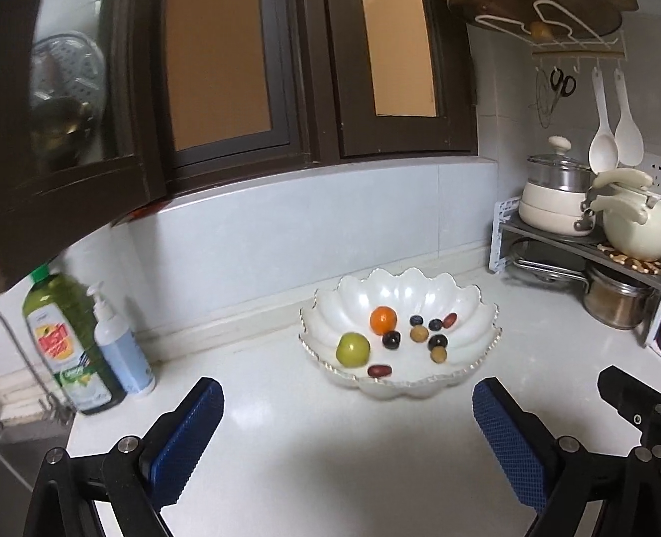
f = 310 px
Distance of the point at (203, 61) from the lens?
47.0 cm
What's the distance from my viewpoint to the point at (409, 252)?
60.1 cm
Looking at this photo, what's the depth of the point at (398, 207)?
55.6 cm
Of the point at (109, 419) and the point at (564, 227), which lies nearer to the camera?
The point at (109, 419)
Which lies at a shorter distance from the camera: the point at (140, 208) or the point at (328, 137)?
The point at (140, 208)
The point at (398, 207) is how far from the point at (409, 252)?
9.8 cm
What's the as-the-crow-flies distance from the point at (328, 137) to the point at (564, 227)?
47.3 cm
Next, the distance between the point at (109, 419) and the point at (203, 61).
65.7 cm
